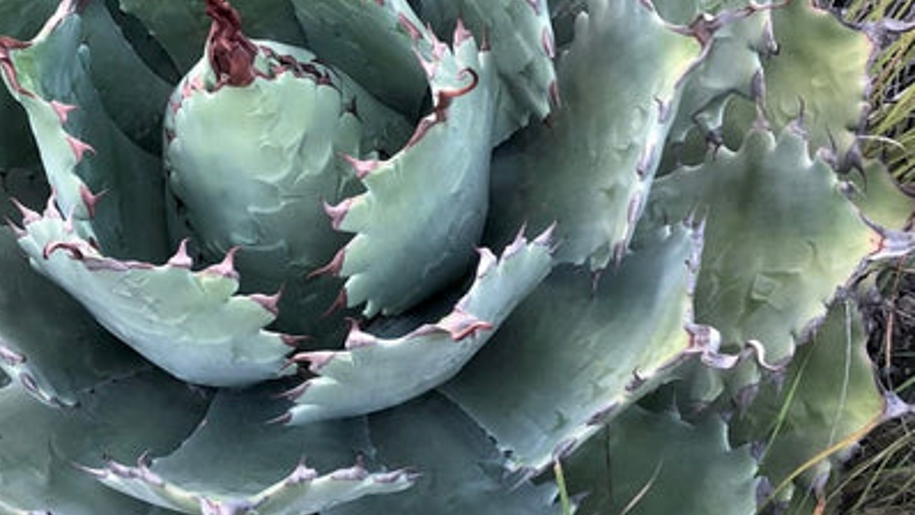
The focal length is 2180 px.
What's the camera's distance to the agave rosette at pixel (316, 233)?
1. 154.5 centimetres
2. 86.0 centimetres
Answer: 2
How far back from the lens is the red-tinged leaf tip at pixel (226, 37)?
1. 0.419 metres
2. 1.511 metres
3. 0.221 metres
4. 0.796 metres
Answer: 4
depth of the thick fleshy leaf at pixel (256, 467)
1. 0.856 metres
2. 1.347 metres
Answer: 1
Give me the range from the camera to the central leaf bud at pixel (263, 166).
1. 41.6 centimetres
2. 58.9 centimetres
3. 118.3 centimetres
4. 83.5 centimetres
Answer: 4
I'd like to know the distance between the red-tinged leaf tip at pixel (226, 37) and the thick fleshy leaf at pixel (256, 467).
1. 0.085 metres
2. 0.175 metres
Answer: 2
